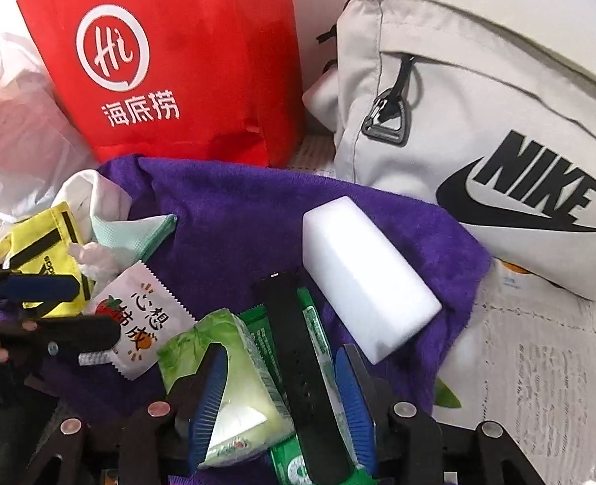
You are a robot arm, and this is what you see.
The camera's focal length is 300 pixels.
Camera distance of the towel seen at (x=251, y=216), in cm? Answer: Approx. 23.7 cm
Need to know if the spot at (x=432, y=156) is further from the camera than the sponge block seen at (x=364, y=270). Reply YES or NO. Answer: YES
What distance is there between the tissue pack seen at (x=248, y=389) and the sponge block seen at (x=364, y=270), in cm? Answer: Approx. 7.7 cm
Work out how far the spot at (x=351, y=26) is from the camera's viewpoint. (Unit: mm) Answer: Approx. 178 mm
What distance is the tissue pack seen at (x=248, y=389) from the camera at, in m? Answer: Approx. 0.127 m
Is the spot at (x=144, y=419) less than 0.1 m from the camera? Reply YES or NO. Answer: YES
